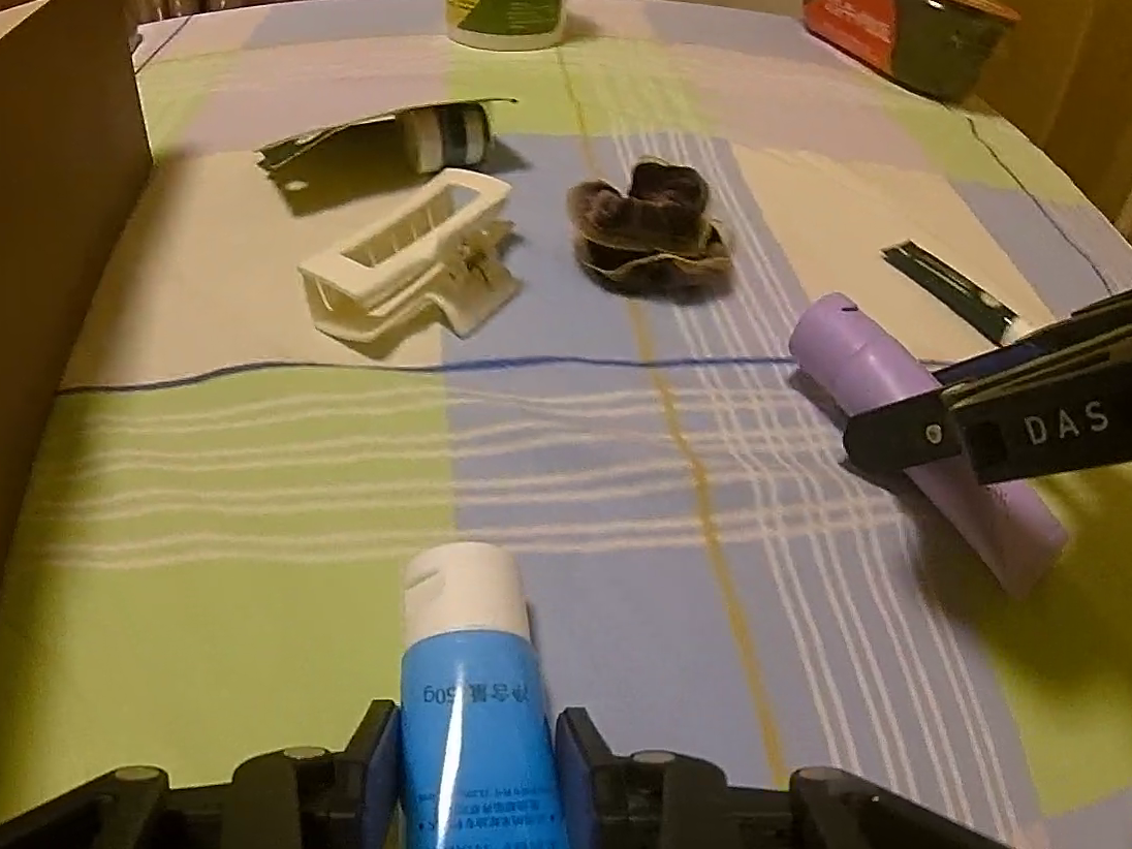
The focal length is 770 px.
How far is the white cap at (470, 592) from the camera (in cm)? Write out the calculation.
Real size ≈ 2.5 cm
Edge pixels: (404, 595), (522, 591)
Size in pixels = √((522 − 404)² + (595 − 591)²) = 118 px
Depth = focal length × real size ÷ size in pixels = 770 × 2.5 ÷ 118 = 16.3 cm
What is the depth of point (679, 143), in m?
0.356
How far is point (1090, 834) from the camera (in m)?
0.153
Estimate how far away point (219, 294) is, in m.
0.275
